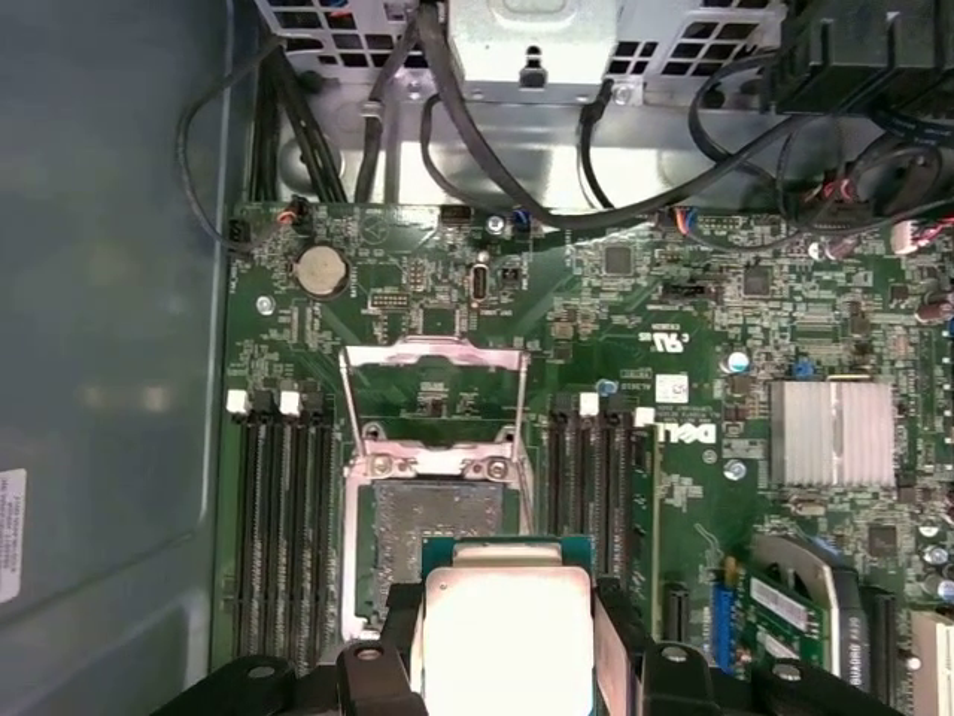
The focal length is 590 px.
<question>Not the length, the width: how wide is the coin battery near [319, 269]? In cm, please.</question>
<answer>~2.3 cm</answer>
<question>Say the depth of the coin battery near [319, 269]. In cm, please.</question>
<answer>~24.0 cm</answer>
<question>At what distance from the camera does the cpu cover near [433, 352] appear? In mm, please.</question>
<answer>~242 mm</answer>
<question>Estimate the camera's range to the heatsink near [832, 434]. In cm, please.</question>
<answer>~23.0 cm</answer>
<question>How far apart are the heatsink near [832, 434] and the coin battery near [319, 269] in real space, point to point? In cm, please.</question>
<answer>~21.4 cm</answer>
